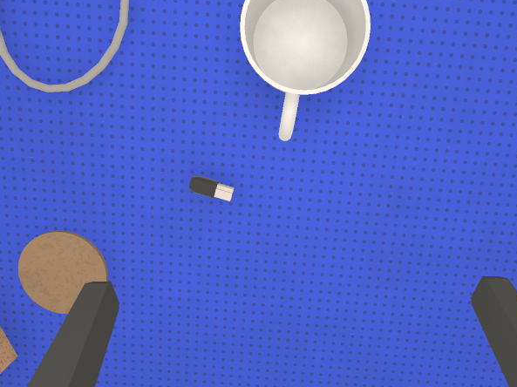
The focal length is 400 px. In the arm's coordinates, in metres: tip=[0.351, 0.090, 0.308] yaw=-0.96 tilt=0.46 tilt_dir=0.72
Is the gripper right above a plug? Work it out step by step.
Plug: pixel (210, 188)
Going straight down, the gripper lands at: (288, 154)
Error right in the picture: about -0.069 m
Error up in the picture: about -0.029 m
Picture right, in the arm's axes = (cos(yaw), sin(yaw)) = (cos(-0.96), sin(-0.96)) = (0.574, -0.819)
Picture up, in the arm's axes = (-sin(yaw), cos(yaw)) = (0.819, 0.574)
Move = error right * picture right + error up * picture up = -0.069 * (0.574, -0.819) + (-0.029) * (0.819, 0.574) = (-0.063, 0.040) m
Target = tip + move = (0.351, 0.090) + (-0.063, 0.040) = (0.288, 0.130) m
Distance to move = sqrt((-0.063)^2 + 0.040^2) = 0.075 m
Lined up (within 0.02 m)? 0.075 >= 0.02, so no
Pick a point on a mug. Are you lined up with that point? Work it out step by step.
Mug: pixel (304, 32)
Going straight down, the gripper lands at: (288, 154)
Error right in the picture: about 0.012 m
Error up in the picture: about 0.105 m
Picture right, in the arm's axes = (cos(yaw), sin(yaw)) = (cos(-0.96), sin(-0.96)) = (0.574, -0.819)
Picture up, in the arm's axes = (-sin(yaw), cos(yaw)) = (0.819, 0.574)
Move = error right * picture right + error up * picture up = 0.012 * (0.574, -0.819) + 0.105 * (0.819, 0.574) = (0.093, 0.050) m
Target = tip + move = (0.351, 0.090) + (0.093, 0.050) = (0.444, 0.140) m
Distance to move = sqrt(0.093^2 + 0.050^2) = 0.106 m
Lined up (within 0.02 m)? 0.106 >= 0.02, so no
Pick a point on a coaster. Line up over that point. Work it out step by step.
Coaster: pixel (59, 268)
Going straight down, the gripper lands at: (288, 154)
Error right in the picture: about -0.218 m
Error up in the picture: about -0.112 m
Picture right, in the arm's axes = (cos(yaw), sin(yaw)) = (cos(-0.96), sin(-0.96)) = (0.574, -0.819)
Picture up, in the arm's axes = (-sin(yaw), cos(yaw)) = (0.819, 0.574)
Move = error right * picture right + error up * picture up = -0.218 * (0.574, -0.819) + (-0.112) * (0.819, 0.574) = (-0.217, 0.114) m
Target = tip + move = (0.351, 0.090) + (-0.217, 0.114) = (0.134, 0.204) m
Distance to move = sqrt((-0.217)^2 + 0.114^2) = 0.245 m
Lined up to begin with (within 0.02 m)? 0.245 >= 0.02, so no
